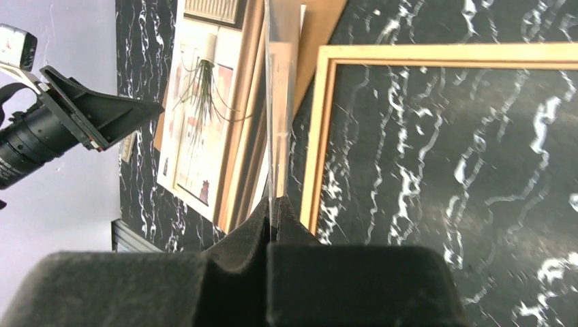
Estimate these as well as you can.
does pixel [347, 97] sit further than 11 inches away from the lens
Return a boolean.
true
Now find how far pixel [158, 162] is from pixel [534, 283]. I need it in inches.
26.1
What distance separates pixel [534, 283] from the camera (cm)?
30.2
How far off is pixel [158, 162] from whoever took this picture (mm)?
657
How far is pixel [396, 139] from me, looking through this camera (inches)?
14.2
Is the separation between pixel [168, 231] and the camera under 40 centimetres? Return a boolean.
false
